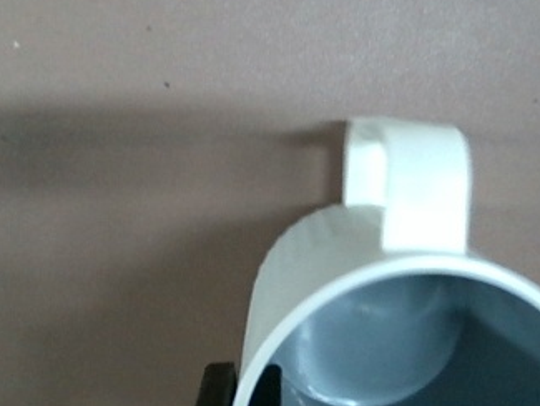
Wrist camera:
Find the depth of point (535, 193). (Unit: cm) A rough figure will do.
22 centimeters
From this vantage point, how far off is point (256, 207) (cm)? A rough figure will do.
22 centimeters
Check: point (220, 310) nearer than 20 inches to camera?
yes
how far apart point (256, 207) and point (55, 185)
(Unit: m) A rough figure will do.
0.07 meters
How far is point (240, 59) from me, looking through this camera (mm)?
211 millimeters
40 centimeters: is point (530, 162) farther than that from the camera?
no
